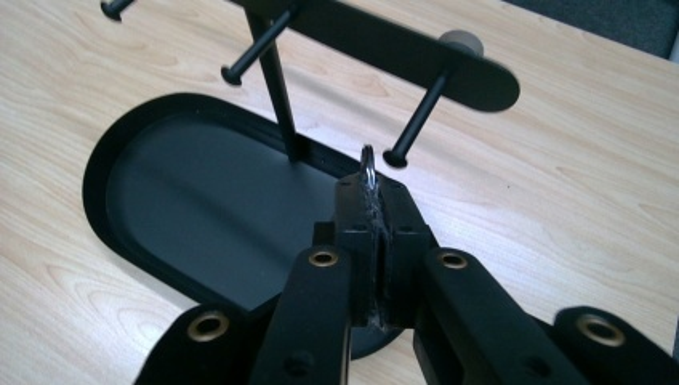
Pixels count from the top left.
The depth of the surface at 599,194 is 31.2cm.
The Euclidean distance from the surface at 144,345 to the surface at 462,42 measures 40.8cm.
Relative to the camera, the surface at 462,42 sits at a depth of 36.8cm.
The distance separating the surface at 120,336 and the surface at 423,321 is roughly 28.5cm.
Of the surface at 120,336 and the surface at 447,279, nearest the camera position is the surface at 447,279.
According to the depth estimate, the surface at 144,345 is 26.8cm from the camera.
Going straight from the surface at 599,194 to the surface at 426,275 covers 32.5cm.
